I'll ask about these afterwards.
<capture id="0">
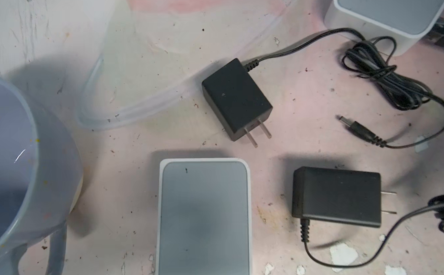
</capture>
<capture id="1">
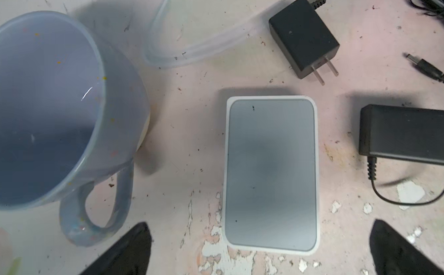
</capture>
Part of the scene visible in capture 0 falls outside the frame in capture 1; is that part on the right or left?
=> Right.
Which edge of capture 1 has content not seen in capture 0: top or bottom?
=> Bottom.
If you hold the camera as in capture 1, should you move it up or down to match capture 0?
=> Up.
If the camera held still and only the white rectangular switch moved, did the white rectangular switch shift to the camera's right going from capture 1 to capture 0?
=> No.
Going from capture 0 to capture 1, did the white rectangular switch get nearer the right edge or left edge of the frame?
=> Right edge.
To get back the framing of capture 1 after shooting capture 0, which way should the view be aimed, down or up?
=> Down.
